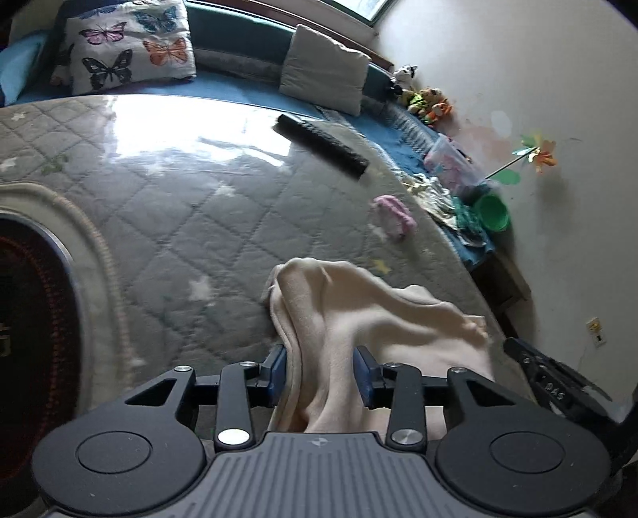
**Does point 500,307 appear closer to the camera than the cream cloth seen at 359,303 in this picture? Not visible? Then just say 'NOT_FOUND'.**
nope

**Compute the depth of point 319,38 in camera coordinates. Write numbers in words.**
one thousand three hundred thirty-three millimetres

